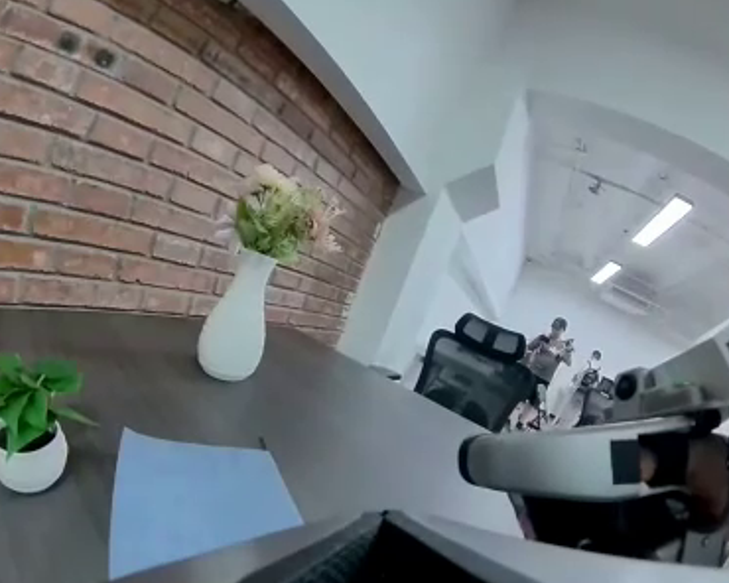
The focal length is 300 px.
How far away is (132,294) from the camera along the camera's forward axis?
0.539m

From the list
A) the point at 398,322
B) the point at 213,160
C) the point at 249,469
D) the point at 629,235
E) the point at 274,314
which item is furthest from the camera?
the point at 629,235

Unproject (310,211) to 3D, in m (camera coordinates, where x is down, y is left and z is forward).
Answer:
(-0.112, 0.074, 0.418)

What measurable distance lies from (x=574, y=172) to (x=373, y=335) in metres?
3.042

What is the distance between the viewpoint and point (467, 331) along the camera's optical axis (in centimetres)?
136.8

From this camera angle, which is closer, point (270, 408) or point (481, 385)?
point (270, 408)

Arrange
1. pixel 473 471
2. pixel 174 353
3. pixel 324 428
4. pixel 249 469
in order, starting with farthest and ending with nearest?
pixel 174 353
pixel 324 428
pixel 249 469
pixel 473 471

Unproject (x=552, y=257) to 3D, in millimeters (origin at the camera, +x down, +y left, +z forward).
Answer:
(-699, -3063, 4500)

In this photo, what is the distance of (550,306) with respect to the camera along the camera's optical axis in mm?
4365

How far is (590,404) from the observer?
2.357m

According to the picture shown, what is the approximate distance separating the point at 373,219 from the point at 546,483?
3.875ft

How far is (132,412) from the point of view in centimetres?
25.6

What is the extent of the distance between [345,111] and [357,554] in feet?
3.181

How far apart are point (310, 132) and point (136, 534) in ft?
2.991

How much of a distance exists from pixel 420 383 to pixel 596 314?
4.366 m

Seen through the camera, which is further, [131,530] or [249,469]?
[249,469]

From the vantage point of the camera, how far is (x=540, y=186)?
3.327 m

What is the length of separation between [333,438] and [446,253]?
1.227 metres

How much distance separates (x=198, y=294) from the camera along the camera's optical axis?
2.217 feet

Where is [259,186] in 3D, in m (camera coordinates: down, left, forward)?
(-0.150, 0.144, 0.411)

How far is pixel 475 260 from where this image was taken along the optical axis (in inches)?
86.33

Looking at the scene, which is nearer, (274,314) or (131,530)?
(131,530)

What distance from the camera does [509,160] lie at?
128.0 centimetres
